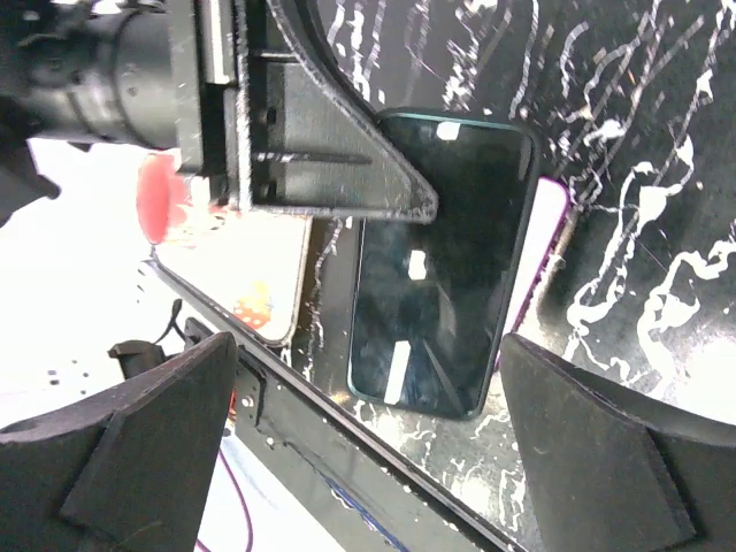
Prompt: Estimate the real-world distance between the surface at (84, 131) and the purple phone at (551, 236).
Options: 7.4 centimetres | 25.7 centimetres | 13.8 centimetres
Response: 25.7 centimetres

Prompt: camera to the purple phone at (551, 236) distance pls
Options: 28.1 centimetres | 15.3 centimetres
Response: 28.1 centimetres

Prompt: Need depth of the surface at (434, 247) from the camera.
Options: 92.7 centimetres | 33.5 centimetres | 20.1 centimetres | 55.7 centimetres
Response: 20.1 centimetres

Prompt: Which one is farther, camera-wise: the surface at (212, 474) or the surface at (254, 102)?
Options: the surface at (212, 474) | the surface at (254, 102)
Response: the surface at (254, 102)

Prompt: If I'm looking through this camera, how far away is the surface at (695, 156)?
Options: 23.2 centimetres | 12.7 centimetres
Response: 23.2 centimetres

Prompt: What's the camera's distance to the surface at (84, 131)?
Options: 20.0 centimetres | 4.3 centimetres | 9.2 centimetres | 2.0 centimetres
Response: 20.0 centimetres

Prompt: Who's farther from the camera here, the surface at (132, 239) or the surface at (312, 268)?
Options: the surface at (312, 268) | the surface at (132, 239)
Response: the surface at (132, 239)

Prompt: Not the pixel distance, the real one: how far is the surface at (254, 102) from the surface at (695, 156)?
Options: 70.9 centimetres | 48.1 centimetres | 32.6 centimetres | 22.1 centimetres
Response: 22.1 centimetres

